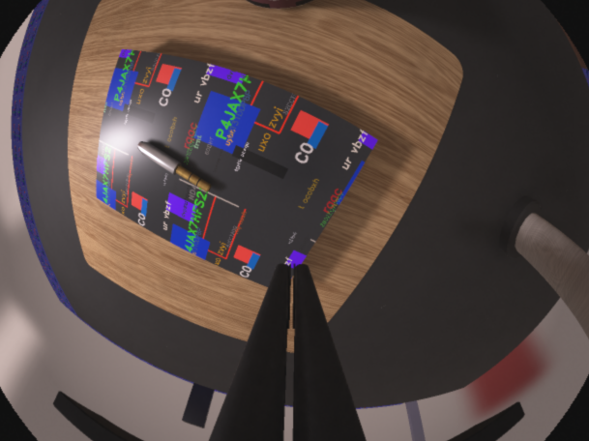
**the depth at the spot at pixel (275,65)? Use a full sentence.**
In this image, the depth of the spot at pixel (275,65) is roughly 127 mm.

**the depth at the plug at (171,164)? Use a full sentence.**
In this image, the depth of the plug at (171,164) is roughly 126 mm.

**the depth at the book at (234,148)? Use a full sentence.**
In this image, the depth of the book at (234,148) is roughly 130 mm.

